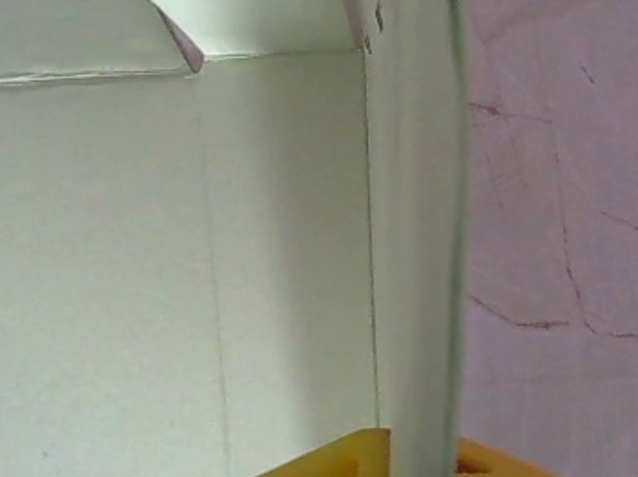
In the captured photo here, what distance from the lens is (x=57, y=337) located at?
0.189 m

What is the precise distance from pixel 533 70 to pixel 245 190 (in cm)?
7.4

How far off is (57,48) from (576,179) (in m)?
0.128

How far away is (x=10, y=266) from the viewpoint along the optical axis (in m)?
0.187

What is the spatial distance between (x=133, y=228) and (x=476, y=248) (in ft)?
0.275

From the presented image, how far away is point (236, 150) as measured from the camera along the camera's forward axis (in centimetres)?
17.4

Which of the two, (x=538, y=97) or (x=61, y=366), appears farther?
(x=61, y=366)

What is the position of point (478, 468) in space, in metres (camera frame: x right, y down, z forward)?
(0.018, 0.026, 0.079)

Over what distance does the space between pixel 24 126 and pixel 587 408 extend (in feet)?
0.508

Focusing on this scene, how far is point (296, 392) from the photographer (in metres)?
0.184

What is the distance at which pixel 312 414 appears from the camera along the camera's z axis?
184 millimetres

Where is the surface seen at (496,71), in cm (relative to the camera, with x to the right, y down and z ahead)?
(4.1, -3.9, 16.2)

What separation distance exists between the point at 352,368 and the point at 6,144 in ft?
0.331

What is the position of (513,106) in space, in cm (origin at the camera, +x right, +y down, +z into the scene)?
(4.6, -3.1, 16.3)

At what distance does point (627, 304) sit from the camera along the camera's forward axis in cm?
16.9

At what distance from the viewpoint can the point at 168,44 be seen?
17.1 centimetres

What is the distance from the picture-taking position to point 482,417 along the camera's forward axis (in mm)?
179

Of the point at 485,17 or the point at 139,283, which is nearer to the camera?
the point at 485,17

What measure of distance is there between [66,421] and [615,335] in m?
0.141

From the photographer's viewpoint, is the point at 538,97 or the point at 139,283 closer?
the point at 538,97

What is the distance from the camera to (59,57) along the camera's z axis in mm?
175
